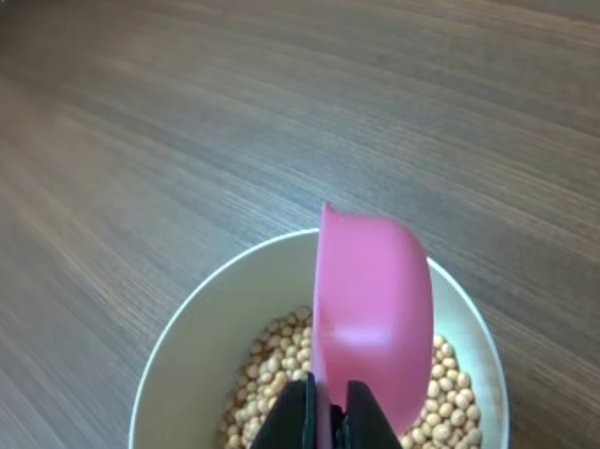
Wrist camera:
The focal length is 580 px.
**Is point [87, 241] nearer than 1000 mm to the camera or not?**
Yes

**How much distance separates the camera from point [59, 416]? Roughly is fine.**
423 mm

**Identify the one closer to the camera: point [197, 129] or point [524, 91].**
Point [524, 91]

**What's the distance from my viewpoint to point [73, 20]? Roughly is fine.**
715 mm

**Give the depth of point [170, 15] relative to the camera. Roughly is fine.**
633 mm

